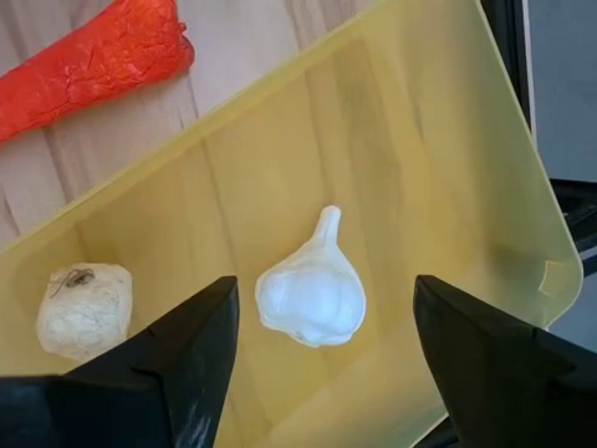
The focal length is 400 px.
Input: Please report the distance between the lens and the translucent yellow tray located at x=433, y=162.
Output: 25.7 cm.
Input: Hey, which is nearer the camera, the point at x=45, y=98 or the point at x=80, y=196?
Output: The point at x=45, y=98.
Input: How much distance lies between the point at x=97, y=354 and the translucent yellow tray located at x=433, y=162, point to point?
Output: 21.3 cm.
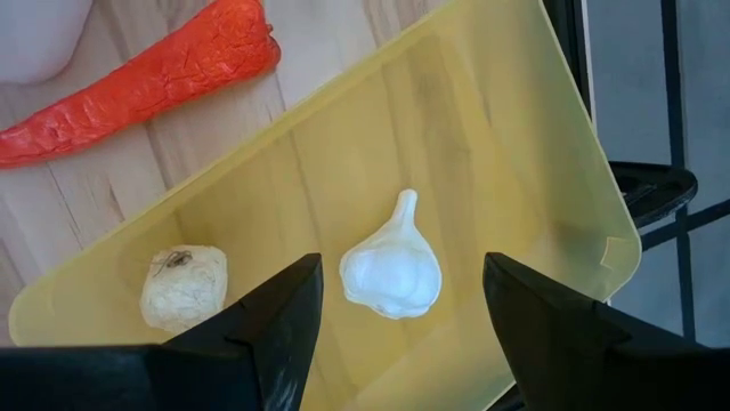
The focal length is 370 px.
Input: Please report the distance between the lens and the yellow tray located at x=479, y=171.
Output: 25.1 cm.
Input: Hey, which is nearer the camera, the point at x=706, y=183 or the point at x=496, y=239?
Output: The point at x=496, y=239.
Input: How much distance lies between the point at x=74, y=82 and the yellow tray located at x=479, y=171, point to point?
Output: 23.2 cm.
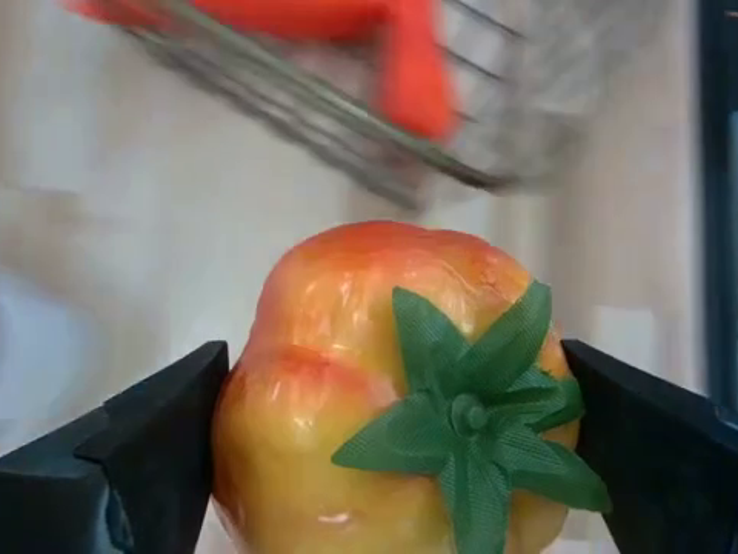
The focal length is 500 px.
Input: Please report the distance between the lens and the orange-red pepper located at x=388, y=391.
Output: 8.6 cm.
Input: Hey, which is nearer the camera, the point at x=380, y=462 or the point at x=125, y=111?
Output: The point at x=380, y=462.
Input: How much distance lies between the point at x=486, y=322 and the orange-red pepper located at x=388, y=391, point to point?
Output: 2.2 cm.
